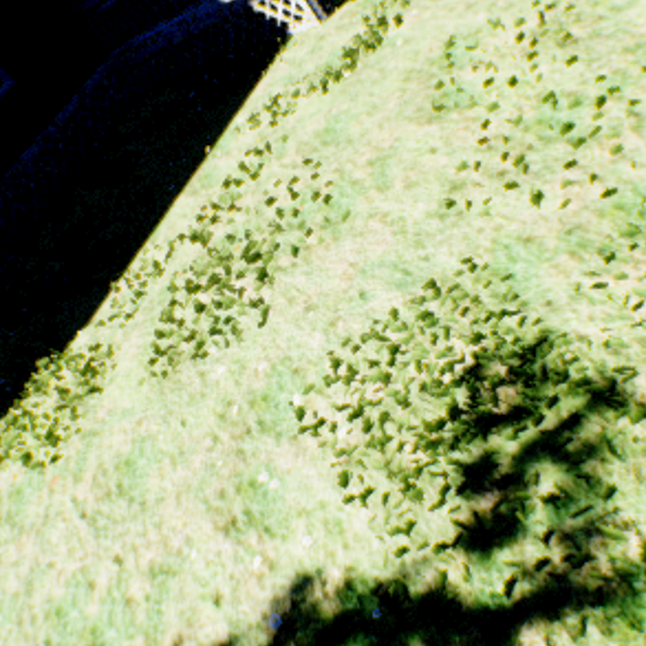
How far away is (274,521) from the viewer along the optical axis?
465 cm

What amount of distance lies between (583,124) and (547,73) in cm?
88

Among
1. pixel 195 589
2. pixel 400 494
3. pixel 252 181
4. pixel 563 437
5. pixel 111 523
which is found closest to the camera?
pixel 563 437

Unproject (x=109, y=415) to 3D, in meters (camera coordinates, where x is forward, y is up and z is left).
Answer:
(6.50, -0.86, 2.00)

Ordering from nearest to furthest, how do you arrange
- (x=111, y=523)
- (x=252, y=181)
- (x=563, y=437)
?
(x=563, y=437)
(x=111, y=523)
(x=252, y=181)

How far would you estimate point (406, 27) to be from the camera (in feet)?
26.4

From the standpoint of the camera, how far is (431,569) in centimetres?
388

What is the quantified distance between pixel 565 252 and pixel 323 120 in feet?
13.0

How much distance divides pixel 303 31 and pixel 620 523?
950 centimetres

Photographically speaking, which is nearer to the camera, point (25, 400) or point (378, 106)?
point (378, 106)

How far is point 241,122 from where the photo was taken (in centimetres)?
1006

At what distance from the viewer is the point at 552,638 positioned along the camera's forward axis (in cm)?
336

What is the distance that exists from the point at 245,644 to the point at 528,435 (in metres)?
2.06

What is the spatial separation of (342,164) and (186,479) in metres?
3.39

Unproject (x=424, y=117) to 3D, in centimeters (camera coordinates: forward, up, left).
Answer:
(658, 192, -93)

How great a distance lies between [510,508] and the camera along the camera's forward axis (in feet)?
12.6

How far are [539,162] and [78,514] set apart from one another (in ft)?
15.1

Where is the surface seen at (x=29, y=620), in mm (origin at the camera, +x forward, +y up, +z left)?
(5300, -2244, 2224)

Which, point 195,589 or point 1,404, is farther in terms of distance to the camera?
point 1,404

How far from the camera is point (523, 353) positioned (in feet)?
14.1

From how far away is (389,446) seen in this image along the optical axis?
14.8 ft

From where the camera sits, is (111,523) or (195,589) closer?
(195,589)

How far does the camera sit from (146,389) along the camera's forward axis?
6.40 metres
